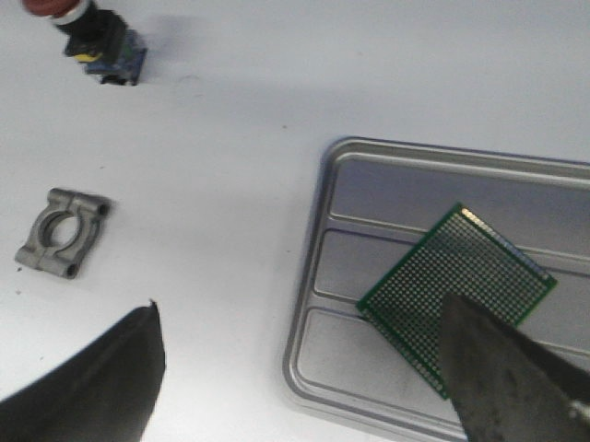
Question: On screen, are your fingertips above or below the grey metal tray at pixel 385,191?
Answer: below

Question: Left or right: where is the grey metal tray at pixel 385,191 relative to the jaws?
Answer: right

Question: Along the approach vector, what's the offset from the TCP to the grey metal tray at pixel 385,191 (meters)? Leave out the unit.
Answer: 0.148

